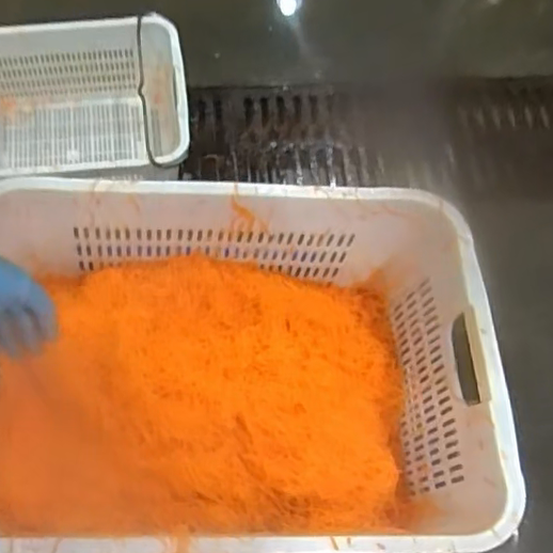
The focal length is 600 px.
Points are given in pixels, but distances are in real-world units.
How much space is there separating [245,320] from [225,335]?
1.44 inches

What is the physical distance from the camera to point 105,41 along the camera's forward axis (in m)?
1.574

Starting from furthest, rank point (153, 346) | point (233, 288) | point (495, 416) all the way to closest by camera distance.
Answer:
point (233, 288)
point (153, 346)
point (495, 416)

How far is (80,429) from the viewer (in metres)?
0.701

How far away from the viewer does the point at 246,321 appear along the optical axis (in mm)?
833

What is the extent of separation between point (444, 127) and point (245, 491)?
63.82 inches

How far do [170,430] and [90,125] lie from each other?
1213 millimetres

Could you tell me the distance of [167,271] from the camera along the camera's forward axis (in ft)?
2.774

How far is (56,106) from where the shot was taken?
5.547ft

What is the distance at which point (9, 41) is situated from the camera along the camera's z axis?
155.0 centimetres

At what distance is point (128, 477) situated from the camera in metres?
0.700

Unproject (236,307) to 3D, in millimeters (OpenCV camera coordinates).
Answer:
(-60, 47, 844)

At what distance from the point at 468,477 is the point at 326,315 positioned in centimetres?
30.1

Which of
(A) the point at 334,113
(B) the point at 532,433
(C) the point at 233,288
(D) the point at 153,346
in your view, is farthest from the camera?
(A) the point at 334,113

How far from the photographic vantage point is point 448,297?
2.624 feet

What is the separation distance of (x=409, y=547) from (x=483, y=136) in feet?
5.640

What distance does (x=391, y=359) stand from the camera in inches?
34.18

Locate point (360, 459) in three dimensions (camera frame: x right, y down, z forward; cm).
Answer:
(10.3, 23.3, 75.8)

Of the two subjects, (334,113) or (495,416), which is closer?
(495,416)

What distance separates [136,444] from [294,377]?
0.228m

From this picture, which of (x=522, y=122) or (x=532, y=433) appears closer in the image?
(x=532, y=433)

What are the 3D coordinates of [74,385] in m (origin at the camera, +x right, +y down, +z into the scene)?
(-0.252, 0.136, 0.707)

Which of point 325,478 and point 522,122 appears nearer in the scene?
point 325,478
